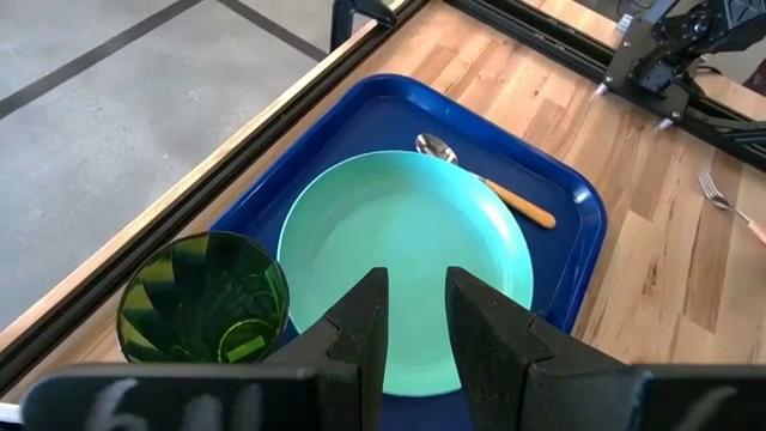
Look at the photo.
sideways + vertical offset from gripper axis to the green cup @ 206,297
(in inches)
To line the gripper up with the green cup @ 206,297 in its own frame, it should move 5.5 in left and 3.7 in down.
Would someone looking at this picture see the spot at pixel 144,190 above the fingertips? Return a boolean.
True.
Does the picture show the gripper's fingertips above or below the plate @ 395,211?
The gripper's fingertips appear below the plate @ 395,211 in the picture.
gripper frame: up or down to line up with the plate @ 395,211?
For pointing at the plate @ 395,211, the required vertical shift in the end effector's frame is down.
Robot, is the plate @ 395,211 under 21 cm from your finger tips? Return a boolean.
False
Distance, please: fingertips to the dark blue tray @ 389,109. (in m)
From the end effector fingertips to the dark blue tray @ 389,109 it is 0.441 m.
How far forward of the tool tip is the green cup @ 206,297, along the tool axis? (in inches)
Moving straight along its axis, the tool tip reaches the level of the green cup @ 206,297 after 5.8 in.
